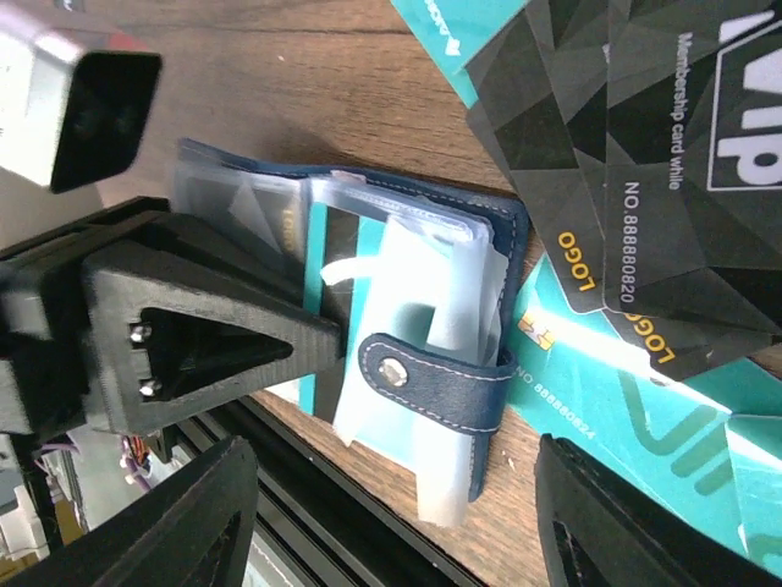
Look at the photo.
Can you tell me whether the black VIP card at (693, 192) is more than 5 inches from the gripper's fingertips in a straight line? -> No.
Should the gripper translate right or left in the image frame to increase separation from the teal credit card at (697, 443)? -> Left.
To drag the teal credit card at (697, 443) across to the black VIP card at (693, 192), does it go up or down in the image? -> Up.
